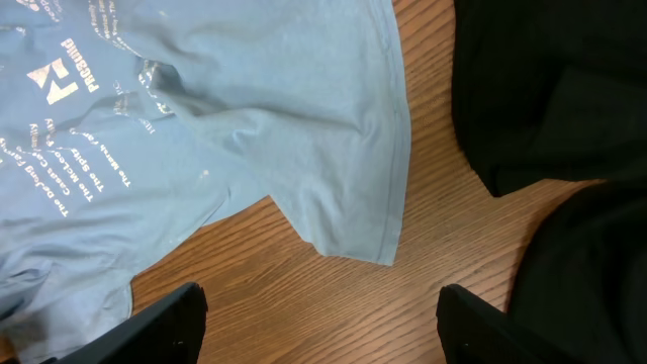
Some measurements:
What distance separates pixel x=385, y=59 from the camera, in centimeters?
28.4
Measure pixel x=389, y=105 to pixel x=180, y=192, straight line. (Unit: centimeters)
23.0
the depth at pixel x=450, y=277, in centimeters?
31.7
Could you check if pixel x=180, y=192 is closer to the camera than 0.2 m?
no
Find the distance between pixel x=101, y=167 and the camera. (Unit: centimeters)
35.3
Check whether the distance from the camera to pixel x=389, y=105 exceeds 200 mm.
yes
